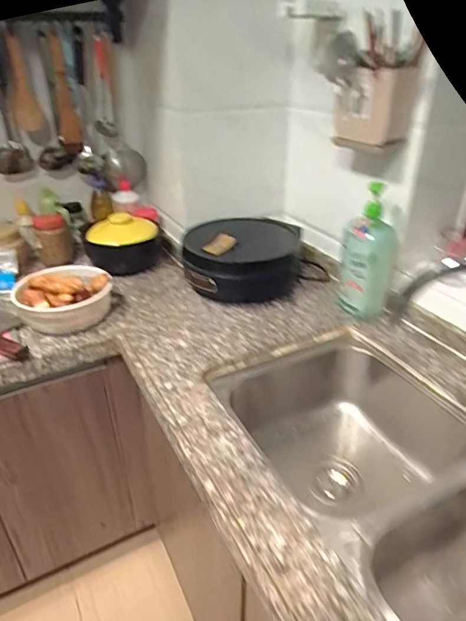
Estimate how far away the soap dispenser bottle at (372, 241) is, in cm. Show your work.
Endpoints: (376, 181), (362, 318)
Real size ≈ 30.3 cm
Size in the image = sqrt((376 - 362)^2 + (318 - 181)^2) = 138 px
Focal length ≈ 450 px
Depth = focal length * real size / size in the image = 450 * 30.3 / 138 = 98.8 cm
